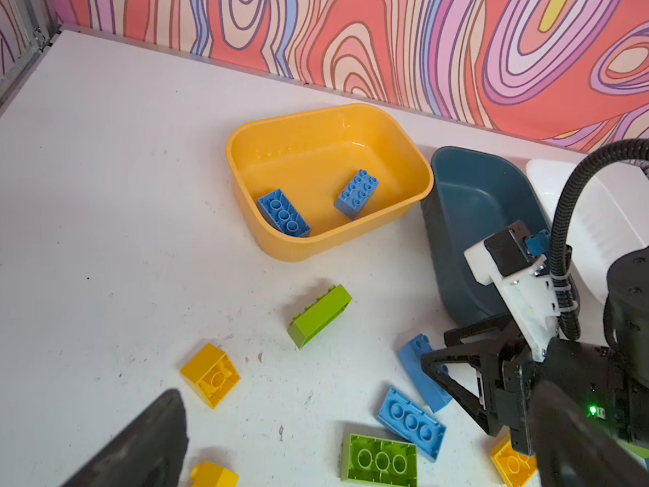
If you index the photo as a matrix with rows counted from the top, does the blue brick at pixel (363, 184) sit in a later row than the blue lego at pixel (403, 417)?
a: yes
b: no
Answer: b
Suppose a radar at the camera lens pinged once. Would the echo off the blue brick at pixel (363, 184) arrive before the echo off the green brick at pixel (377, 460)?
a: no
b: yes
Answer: a
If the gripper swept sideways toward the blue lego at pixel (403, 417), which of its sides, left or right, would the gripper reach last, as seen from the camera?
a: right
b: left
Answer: a
